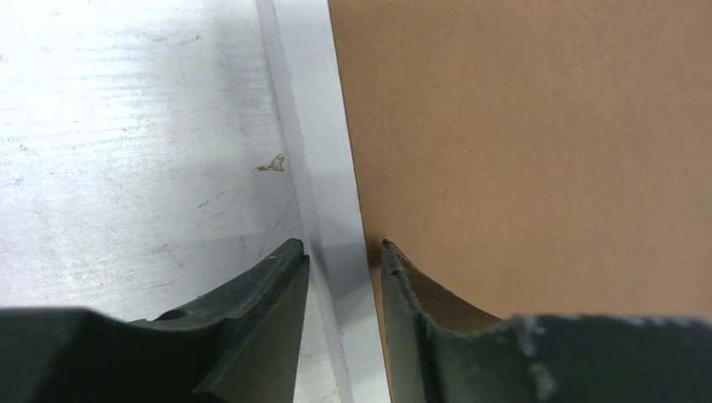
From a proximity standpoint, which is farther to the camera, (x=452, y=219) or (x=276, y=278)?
(x=452, y=219)

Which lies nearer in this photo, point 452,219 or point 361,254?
point 361,254

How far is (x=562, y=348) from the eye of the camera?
0.102 ft

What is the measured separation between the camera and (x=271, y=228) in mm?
153

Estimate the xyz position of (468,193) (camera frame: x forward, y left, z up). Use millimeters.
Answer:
(168, -53, 6)

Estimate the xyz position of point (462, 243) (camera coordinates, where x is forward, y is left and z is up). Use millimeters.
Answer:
(173, -51, -18)

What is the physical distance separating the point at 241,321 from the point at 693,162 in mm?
283

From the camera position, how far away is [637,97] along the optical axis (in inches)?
7.58

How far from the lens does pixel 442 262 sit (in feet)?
0.562

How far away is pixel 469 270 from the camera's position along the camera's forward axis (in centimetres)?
17.8

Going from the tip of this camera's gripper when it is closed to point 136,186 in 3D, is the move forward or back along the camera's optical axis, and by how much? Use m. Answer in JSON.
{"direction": "back", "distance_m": 0.020}

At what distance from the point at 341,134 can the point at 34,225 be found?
0.108 m

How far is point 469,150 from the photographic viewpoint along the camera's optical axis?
16.3 cm

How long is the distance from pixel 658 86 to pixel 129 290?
0.276m

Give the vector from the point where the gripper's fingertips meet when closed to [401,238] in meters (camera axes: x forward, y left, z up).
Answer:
(0.012, -0.026, 0.003)

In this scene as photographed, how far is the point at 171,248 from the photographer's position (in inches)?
5.50

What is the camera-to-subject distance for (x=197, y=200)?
0.139 meters

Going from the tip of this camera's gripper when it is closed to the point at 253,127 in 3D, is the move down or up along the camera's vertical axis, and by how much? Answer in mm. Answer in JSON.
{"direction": "up", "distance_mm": 47}

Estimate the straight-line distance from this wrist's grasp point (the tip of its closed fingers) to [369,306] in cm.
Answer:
2.8

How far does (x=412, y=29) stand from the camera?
0.465 feet

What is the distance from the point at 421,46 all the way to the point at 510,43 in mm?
45

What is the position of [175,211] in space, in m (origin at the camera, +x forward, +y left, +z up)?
(0.137, 0.067, -0.002)

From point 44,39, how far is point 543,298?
0.243 m

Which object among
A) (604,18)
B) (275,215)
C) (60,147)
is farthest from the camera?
(604,18)

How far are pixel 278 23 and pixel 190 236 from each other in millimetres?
84

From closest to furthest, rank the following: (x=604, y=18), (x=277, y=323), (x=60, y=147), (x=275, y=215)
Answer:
(x=277, y=323), (x=60, y=147), (x=275, y=215), (x=604, y=18)

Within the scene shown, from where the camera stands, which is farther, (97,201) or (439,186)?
(439,186)
